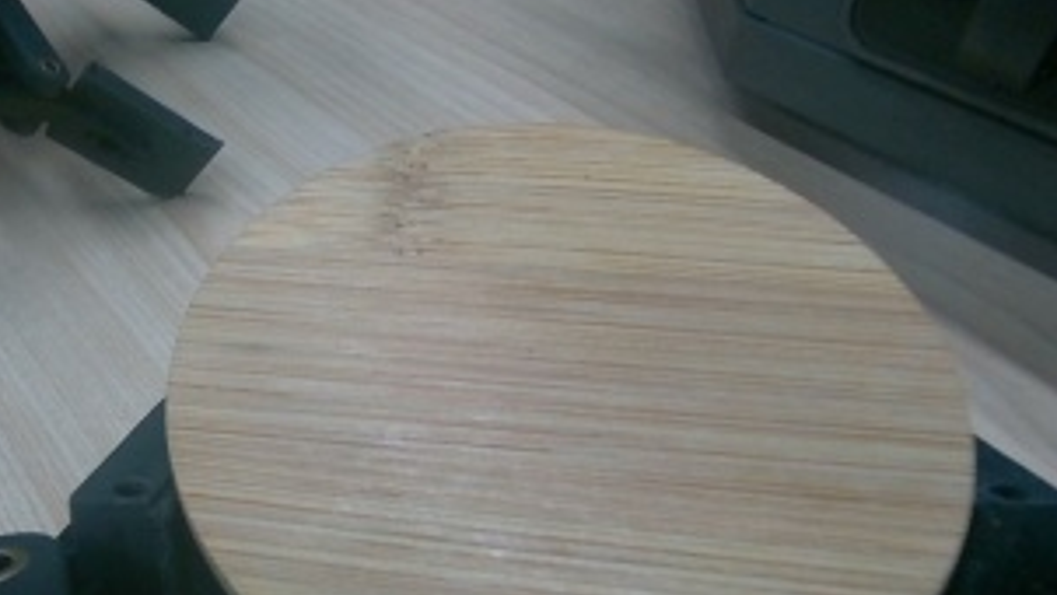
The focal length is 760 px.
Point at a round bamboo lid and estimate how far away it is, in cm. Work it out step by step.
Position in the image: (572, 432)
Endpoints: (169, 444), (971, 444)
Apparent size = 971 − 169 = 802 px
Real size ≈ 7.5 cm
Distance = focal length × real size ÷ apparent size = 760 × 7.5 ÷ 802 = 7.1 cm
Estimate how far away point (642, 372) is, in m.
0.076
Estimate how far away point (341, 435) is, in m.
0.071
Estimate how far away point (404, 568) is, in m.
0.063
